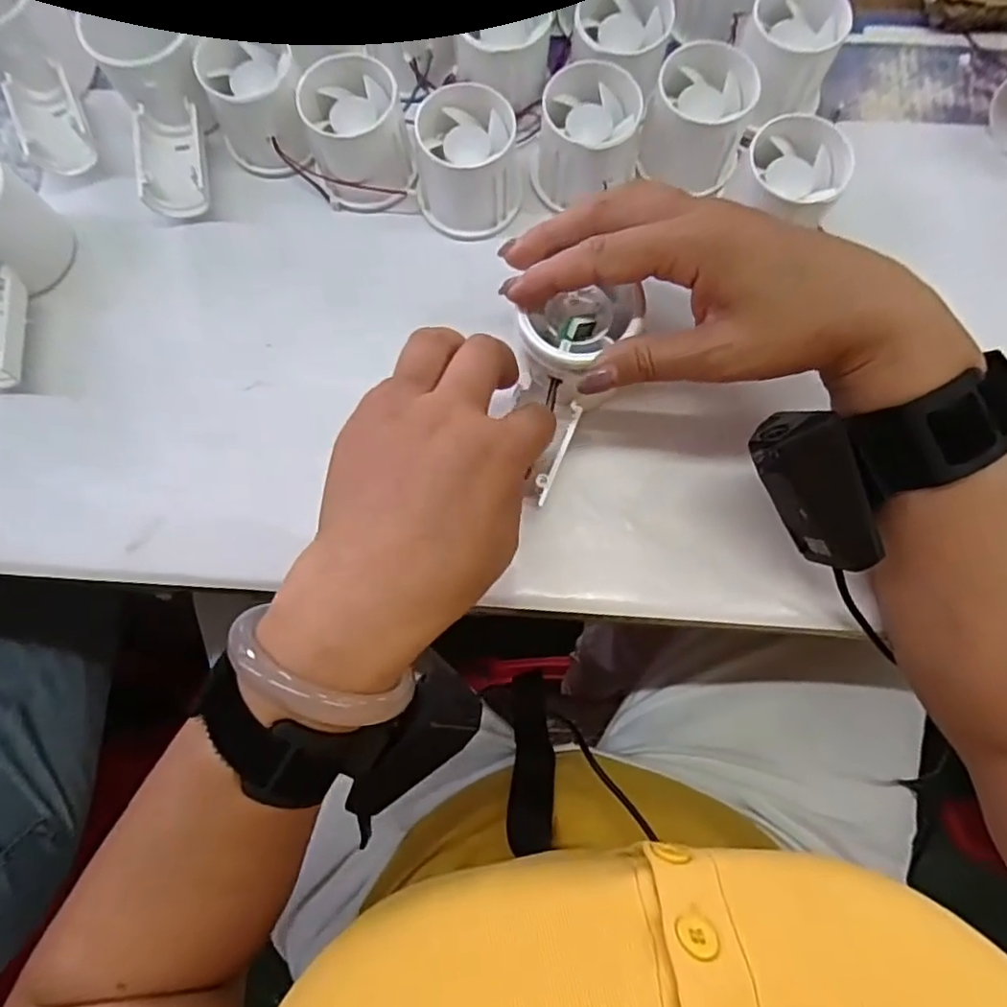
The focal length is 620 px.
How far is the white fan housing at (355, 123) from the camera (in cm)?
33.8
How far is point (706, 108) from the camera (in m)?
0.315
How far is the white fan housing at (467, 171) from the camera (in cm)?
33.4
